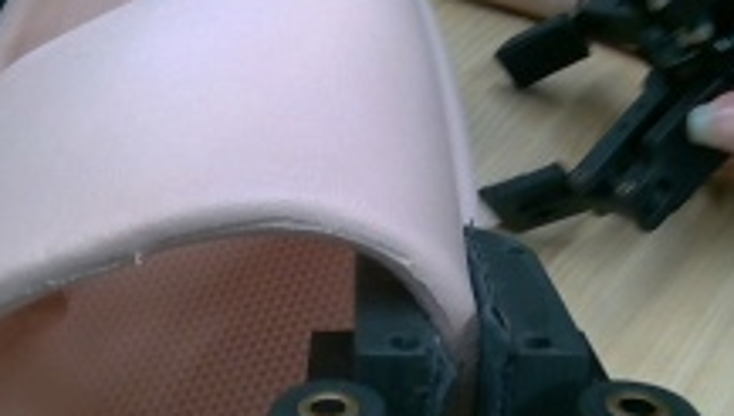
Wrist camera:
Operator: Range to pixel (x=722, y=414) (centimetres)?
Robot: ~25.7 centimetres.
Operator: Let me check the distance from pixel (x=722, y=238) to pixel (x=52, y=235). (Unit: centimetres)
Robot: ~29.4 centimetres.
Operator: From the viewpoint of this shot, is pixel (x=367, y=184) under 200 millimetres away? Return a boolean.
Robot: True
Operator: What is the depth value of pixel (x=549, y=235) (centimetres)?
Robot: ~30.6 centimetres.
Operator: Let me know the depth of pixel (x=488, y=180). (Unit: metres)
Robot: ~0.324 metres.
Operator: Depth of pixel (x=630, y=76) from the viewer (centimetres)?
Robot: ~37.9 centimetres.
